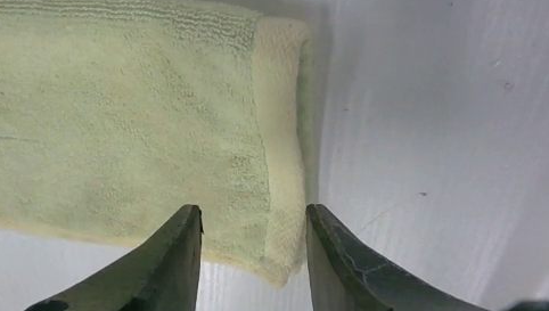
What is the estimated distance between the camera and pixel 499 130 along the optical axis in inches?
6.67

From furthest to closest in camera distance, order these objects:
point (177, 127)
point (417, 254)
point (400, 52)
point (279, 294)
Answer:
1. point (279, 294)
2. point (417, 254)
3. point (177, 127)
4. point (400, 52)

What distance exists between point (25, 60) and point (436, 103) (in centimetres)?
15.2

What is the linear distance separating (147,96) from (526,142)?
13.5cm

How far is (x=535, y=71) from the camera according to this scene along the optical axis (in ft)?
0.51

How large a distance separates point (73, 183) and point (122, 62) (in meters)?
0.07

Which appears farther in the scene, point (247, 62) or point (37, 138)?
point (37, 138)

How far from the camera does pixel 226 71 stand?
0.17 m

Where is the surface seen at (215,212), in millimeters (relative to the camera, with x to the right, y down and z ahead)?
(-25, 24, 208)

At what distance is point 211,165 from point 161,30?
0.06 meters

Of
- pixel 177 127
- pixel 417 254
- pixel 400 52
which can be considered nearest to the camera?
pixel 400 52

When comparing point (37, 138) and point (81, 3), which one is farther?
point (37, 138)

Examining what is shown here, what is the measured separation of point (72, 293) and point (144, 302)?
16 mm

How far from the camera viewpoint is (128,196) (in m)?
0.21

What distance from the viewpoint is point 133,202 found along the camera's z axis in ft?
0.70

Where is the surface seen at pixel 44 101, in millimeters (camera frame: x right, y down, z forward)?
(-92, -22, 195)

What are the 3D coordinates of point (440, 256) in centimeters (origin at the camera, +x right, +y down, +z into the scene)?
(6.9, 4.2, 20.6)

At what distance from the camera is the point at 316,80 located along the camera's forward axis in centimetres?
17.3

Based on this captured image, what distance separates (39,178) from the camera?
21.8 centimetres

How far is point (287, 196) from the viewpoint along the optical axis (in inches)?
7.70

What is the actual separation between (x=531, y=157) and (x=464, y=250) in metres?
0.05

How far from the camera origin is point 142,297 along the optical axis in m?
0.08

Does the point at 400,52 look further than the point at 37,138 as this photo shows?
No
